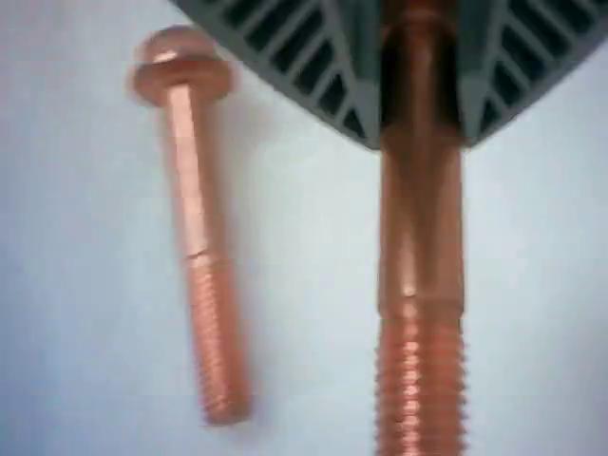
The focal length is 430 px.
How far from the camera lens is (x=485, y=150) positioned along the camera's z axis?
0.538 feet

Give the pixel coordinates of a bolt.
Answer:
(418,286)

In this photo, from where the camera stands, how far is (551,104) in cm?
15.6
